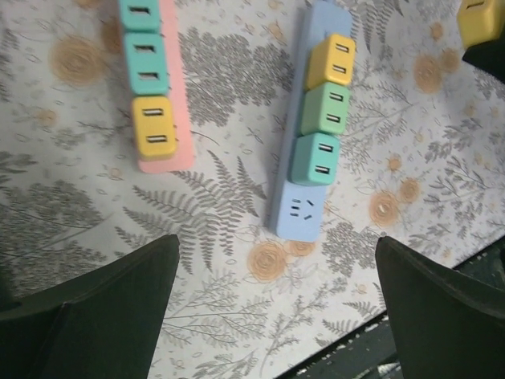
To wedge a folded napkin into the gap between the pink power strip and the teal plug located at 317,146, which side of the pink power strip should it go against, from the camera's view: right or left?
Right

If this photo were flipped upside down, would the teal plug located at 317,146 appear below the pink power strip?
No

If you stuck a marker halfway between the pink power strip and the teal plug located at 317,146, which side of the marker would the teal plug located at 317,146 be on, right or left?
Right

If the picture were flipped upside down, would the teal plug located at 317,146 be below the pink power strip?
No

